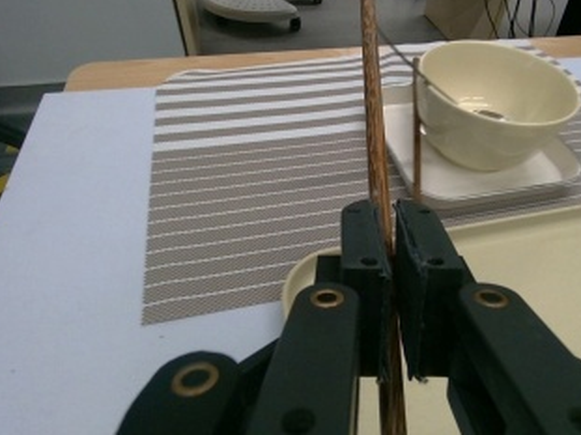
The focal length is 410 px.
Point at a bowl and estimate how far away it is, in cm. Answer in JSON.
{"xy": [499, 98], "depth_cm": 35.4}
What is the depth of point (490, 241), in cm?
27.9
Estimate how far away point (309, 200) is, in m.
0.297
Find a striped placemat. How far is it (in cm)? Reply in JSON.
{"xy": [260, 159], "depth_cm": 32.3}
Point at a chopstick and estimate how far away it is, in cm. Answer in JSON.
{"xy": [391, 385], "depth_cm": 8.7}
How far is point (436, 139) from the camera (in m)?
0.314
